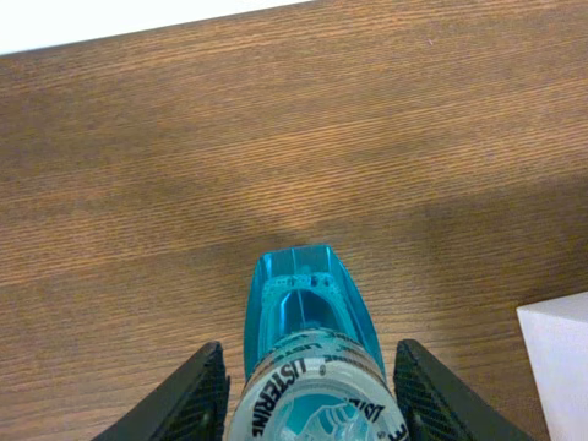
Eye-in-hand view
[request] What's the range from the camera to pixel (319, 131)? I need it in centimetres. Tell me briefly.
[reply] From where the picture was taken, pixel (319, 131) is about 25.5 cm away.
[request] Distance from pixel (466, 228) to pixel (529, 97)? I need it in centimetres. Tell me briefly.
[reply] Going straight from pixel (529, 97) to pixel (466, 228) covers 9.8 cm.
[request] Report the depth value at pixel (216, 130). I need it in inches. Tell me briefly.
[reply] Pixel (216, 130) has a depth from the camera of 10.2 in.
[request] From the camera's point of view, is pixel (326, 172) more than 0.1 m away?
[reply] yes
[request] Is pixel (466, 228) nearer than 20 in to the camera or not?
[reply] yes
